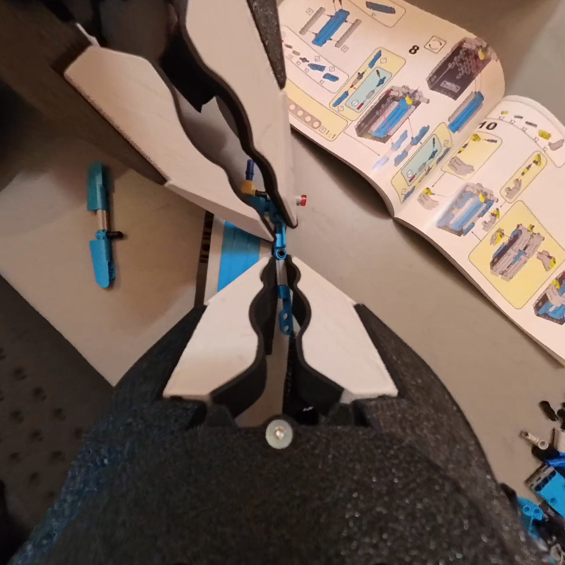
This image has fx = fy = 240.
Query: i need the depth for the surface at <182, 326>
[inches]
Result: around 3.3 inches
Query: Which of the surface at <190, 24> and the surface at <470, 356> is at the greater distance from the camera?
Result: the surface at <470, 356>
Query: How far is the surface at <190, 24> away from the surface at <182, 326> in inches?
Result: around 4.0 inches
Query: Estimate the distance from the camera to the surface at <311, 43>. [inches]
Result: around 7.4 inches
Query: camera to the surface at <14, 3> distance pls
[inches]
Result: around 2.6 inches
Query: Please tell me the depth of the surface at <506, 267> as seen from the camera. [inches]
Result: around 7.3 inches
Query: Judging from the image, how far is the surface at <500, 546> from the surface at <311, 43> in inches?
Result: around 10.8 inches
